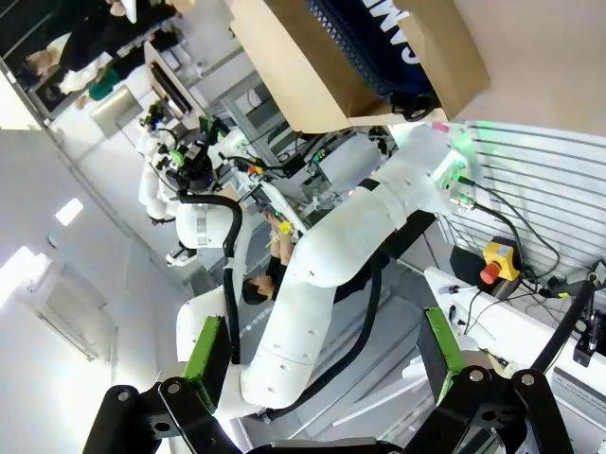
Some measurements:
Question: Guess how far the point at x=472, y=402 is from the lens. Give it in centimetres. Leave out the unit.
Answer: 8.1

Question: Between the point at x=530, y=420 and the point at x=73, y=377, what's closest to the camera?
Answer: point at x=530, y=420

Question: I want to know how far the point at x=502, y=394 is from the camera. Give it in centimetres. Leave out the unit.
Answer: 8.4

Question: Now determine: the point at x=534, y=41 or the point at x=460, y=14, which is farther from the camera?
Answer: point at x=460, y=14

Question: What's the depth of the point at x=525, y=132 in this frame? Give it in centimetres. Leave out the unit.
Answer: 44.3

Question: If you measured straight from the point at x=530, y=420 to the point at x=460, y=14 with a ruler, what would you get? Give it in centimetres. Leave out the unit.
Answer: 33.3

